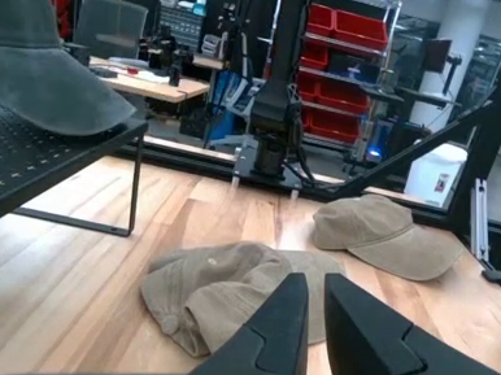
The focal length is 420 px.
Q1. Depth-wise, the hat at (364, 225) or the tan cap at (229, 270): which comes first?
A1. the tan cap

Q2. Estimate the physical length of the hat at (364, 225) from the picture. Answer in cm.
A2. 19.8 cm

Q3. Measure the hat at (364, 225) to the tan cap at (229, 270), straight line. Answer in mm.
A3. 255 mm

